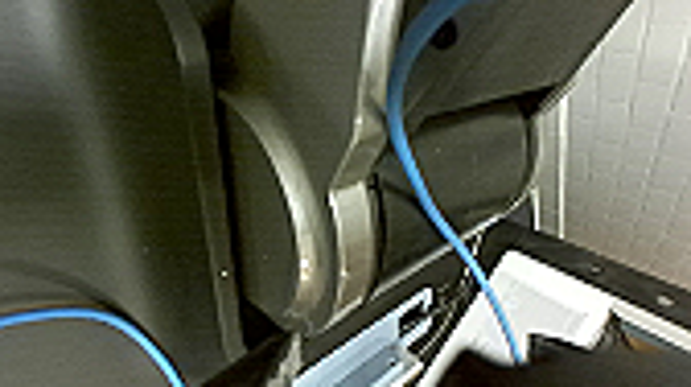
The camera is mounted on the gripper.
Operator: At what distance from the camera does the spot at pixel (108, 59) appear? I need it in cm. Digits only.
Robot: 13.6
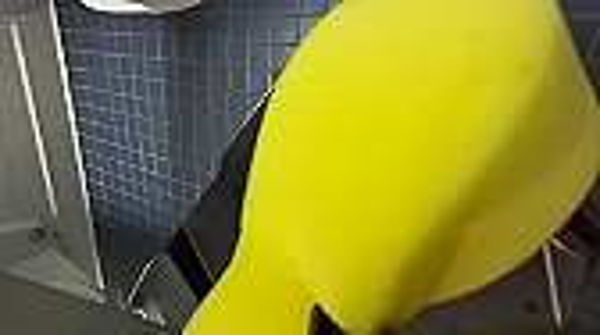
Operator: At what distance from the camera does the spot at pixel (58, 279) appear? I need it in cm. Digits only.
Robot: 90.5
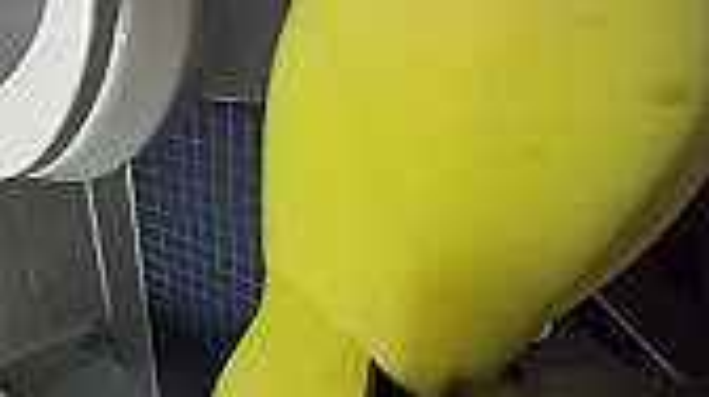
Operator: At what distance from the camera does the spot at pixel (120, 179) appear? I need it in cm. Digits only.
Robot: 96.1
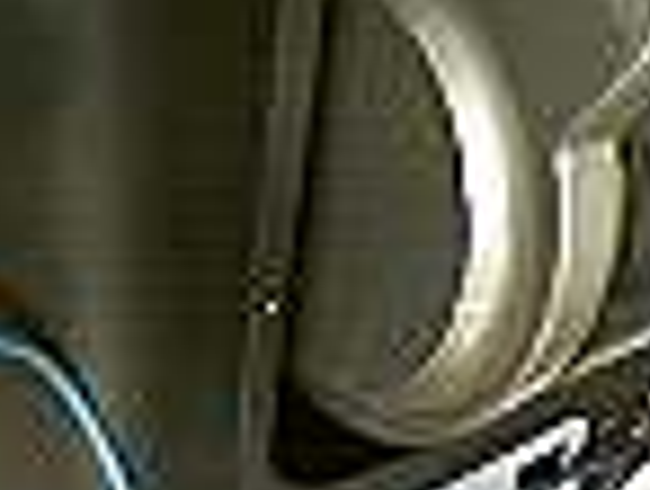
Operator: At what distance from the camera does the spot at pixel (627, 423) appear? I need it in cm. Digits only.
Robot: 41.5
